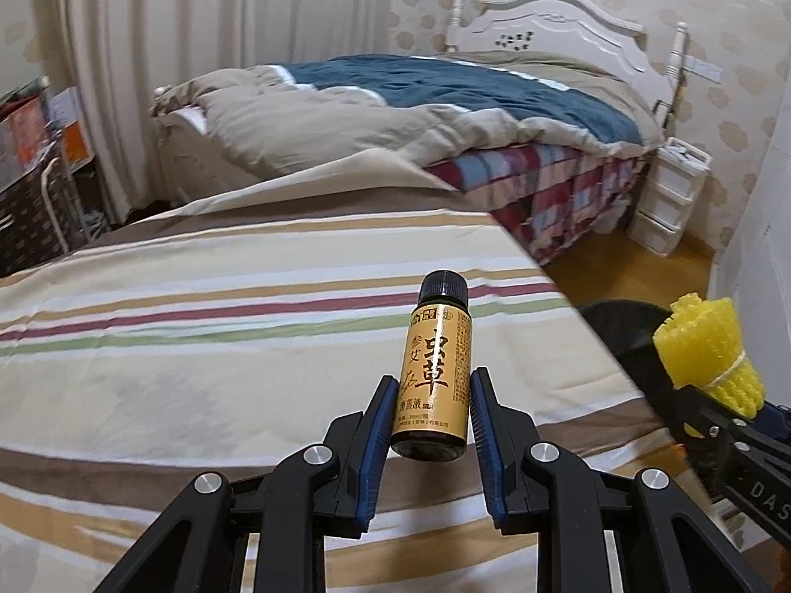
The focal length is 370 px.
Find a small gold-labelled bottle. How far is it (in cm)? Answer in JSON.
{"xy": [433, 371], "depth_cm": 11.2}
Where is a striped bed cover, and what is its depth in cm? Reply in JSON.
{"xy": [189, 359], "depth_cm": 20.1}
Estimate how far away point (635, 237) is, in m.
1.70
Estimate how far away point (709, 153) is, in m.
1.48
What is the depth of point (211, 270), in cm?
26.9
